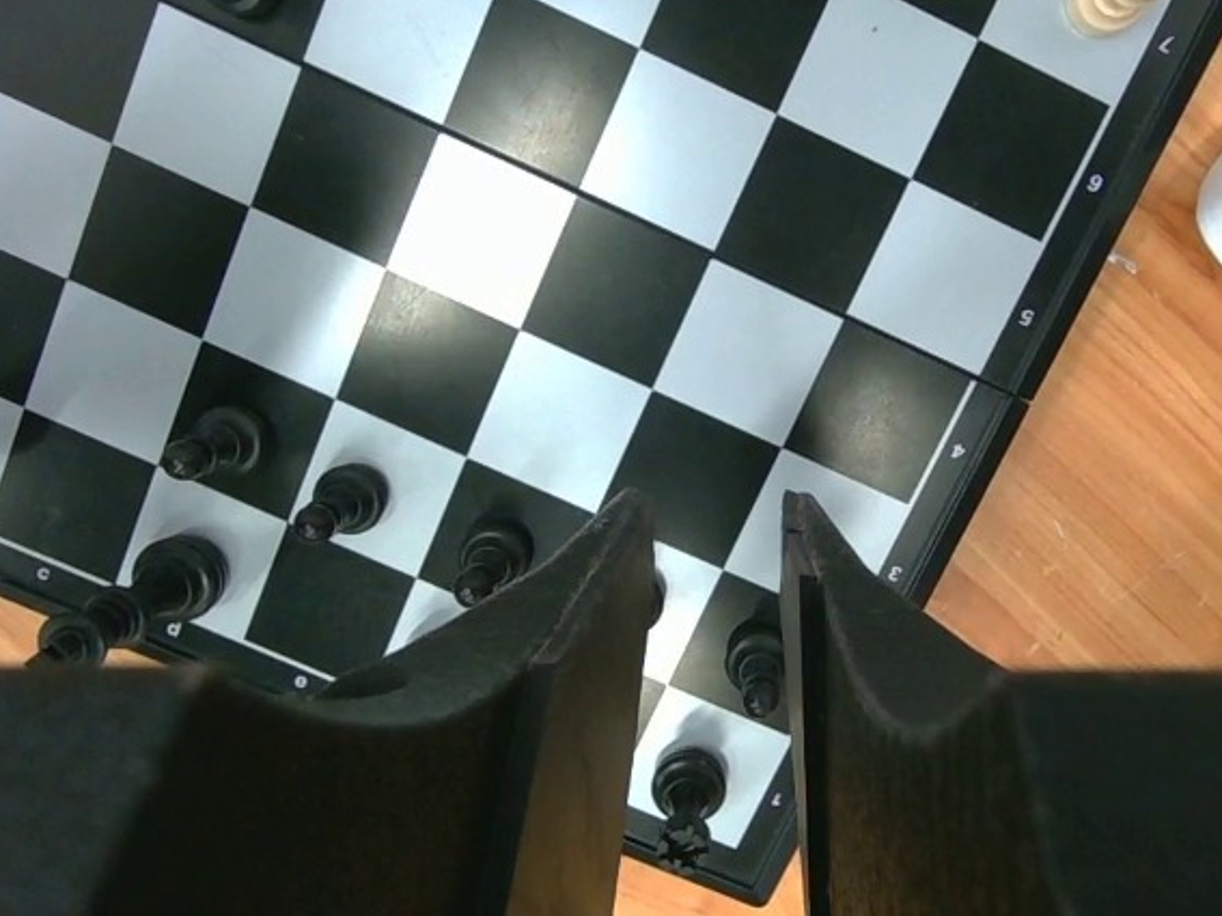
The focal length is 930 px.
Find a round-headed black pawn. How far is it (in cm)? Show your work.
Position in the image: (496, 548)
Endpoints: (457, 576), (527, 530)
Span in pixels = sqrt((527 - 457)^2 + (576 - 530)^2) = 84 px
True span ≈ 1.8 cm
Distance = focal length * true span / span in pixels = 930 * 1.8 / 84 = 19.9 cm
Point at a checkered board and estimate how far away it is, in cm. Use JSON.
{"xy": [636, 199], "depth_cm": 19.7}
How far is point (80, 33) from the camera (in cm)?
19.2
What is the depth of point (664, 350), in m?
0.20
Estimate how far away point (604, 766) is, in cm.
10.1
